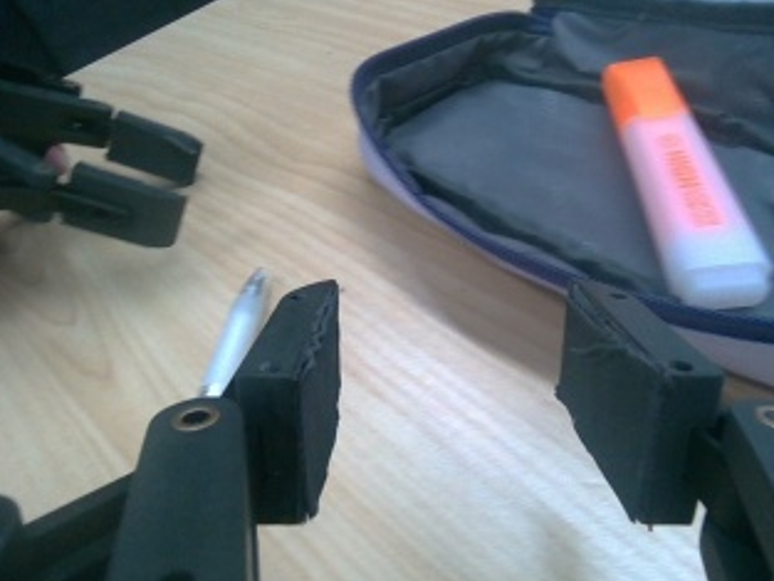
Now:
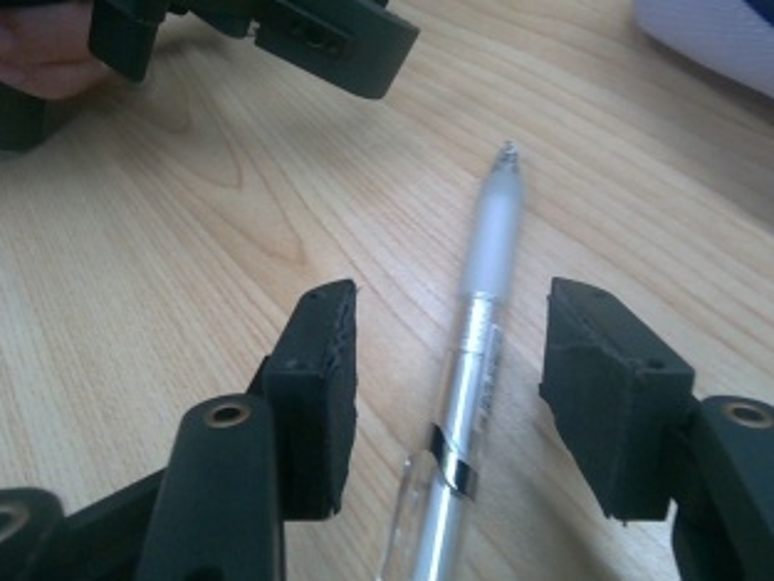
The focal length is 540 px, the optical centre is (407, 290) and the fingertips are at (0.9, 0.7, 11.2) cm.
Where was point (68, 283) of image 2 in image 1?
out of view
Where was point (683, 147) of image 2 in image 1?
[386, 256]
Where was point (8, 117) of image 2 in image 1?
out of view
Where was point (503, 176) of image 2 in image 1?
[246, 297]
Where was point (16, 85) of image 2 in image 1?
out of view
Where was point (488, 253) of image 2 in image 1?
[224, 356]
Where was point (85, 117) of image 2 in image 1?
out of view
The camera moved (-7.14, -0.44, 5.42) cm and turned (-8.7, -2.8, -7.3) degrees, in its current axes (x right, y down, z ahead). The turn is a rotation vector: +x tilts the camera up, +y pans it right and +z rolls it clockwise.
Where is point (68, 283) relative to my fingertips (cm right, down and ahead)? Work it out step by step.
Same point in image 1: out of view, so can't triangulate
Depth by eye ≈ 15.4 cm
Right of the camera = (x − centre x) × depth / focal length = (68 − 407) × 15.4 / 540 = -9.7 cm
Down from the camera = (y − centre y) × depth / focal length = (283 − 290) × 15.4 / 540 = -0.2 cm
From the fingertips = (right, down, depth) − fingertips = (-9.7, -0.2, 15.4) − (0.9, 0.7, 11.2) = (-10.6, -0.9, 4.2) cm
Between the fingers? no
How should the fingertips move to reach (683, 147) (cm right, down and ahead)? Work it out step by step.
Same point in image 1: (386, 256)
Lens distortion: small
With the camera's turn undone = (386, 256) rotated by (8.7, 2.8, 7.3) degrees = (422, 172)
Shift in x = 422 − 683 = -261 px
Pixels from centre = 422 − 407 = 15 px
Depth = (focal length × move right − pixels from centre × move ahead) / shift = (540 × (-7.14) − 15 × 5.42) / (-261) = (-3855.6 − 81.3) / (-261) = -3936.9 / (-261) = 15.1 cm
Right of the camera = (x − centre x) × depth / focal length = (683 − 407) × 15.1 / 540 = 7.7 cm
Down from the camera = (y − centre y) × depth / focal length = (147 − 290) × 15.1 / 540 = -4.0 cm
From the fingertips = (right, down, depth) − fingertips = (7.7, -4.0, 15.1) − (0.9, 0.7, 11.2) = (6.8, -4.7, 3.9) cm
Between the fingers? no
